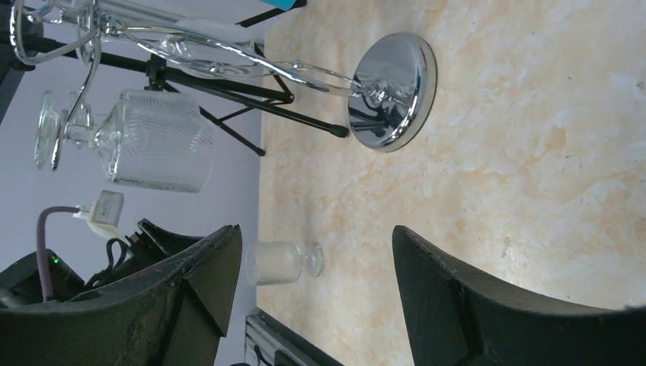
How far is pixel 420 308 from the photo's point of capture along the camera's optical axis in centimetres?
10.6

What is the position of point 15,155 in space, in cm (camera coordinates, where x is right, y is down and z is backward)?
(-60.6, -5.8, -64.2)

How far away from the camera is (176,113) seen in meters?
0.268

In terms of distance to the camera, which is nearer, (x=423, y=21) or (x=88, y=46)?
(x=88, y=46)

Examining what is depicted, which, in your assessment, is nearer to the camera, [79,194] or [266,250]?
[266,250]

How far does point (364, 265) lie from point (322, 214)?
0.134 m

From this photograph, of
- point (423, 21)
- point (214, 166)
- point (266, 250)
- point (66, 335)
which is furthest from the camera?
point (214, 166)

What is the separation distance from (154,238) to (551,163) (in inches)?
15.98

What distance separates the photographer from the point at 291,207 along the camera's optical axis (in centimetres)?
66.6

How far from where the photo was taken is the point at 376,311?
42.6 cm

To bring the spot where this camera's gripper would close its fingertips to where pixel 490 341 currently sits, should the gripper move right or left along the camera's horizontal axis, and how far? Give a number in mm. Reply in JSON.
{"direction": "right", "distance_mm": 36}

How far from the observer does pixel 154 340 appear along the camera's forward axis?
0.071 meters

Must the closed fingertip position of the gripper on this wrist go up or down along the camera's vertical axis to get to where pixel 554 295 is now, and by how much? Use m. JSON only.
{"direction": "down", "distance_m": 0.064}

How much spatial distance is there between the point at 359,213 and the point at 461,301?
396 mm

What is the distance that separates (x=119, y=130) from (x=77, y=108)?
0.036m

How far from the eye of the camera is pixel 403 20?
1.363 ft

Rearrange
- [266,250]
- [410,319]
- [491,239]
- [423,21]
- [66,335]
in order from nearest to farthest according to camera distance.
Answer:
[66,335], [410,319], [491,239], [423,21], [266,250]

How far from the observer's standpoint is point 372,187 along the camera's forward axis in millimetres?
448

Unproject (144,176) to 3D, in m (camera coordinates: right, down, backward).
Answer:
(-0.139, -0.007, -0.254)

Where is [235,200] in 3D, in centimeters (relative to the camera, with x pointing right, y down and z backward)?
(-22.8, 4.1, -85.8)

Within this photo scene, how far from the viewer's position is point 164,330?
7.6 cm

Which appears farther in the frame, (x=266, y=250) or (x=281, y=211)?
(x=281, y=211)

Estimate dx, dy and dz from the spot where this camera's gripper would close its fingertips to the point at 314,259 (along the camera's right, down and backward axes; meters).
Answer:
(-0.012, 0.108, -0.420)

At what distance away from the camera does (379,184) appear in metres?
0.436

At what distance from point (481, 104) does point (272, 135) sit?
539 millimetres

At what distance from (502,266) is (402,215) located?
131 mm

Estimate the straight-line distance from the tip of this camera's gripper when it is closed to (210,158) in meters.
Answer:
0.162
